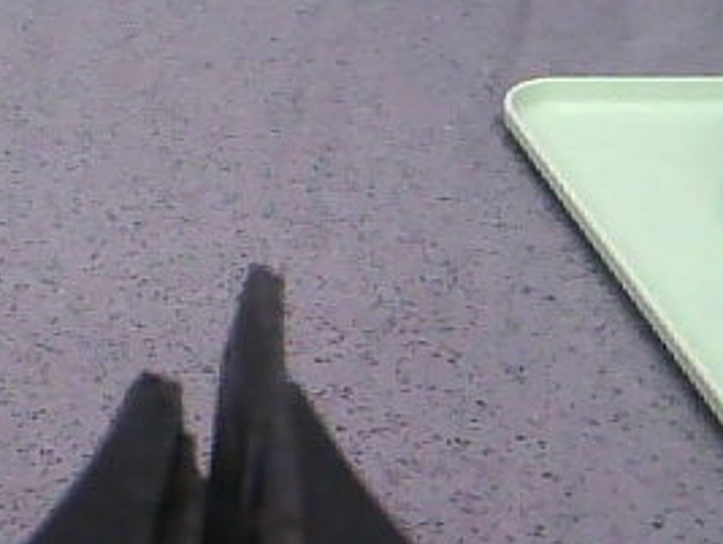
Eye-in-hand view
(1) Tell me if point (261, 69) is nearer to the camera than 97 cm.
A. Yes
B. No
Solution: A. Yes
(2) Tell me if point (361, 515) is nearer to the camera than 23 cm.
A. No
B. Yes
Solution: B. Yes
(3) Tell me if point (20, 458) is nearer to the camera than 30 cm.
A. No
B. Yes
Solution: A. No
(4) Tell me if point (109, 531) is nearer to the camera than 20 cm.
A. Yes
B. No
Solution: A. Yes
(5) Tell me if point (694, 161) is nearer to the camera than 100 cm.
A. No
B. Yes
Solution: B. Yes
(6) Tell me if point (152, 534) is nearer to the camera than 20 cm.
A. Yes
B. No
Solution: A. Yes
